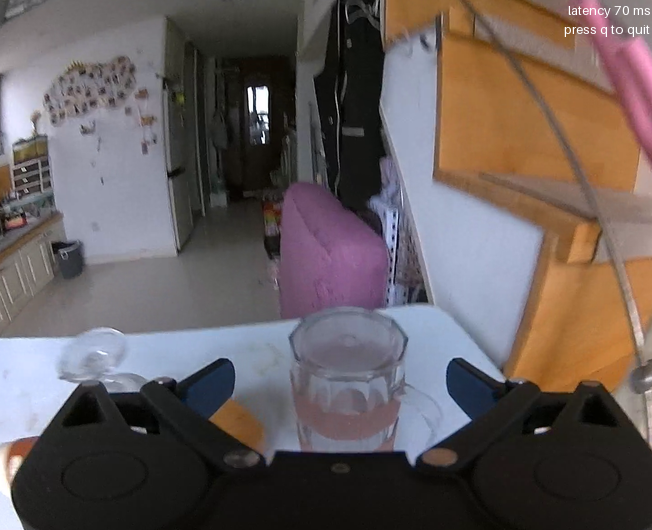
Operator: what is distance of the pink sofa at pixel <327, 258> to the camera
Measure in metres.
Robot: 0.62 meters
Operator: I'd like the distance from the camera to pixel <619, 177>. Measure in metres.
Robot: 0.48 meters
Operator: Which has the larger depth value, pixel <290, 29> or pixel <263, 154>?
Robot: pixel <263, 154>
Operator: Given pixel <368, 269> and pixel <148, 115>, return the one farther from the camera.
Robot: pixel <148, 115>
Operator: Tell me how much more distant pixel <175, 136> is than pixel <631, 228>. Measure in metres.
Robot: 2.15 meters
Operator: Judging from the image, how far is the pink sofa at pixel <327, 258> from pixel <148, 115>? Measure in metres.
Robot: 2.20 meters
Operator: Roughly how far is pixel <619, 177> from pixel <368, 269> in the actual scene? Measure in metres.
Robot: 0.58 meters
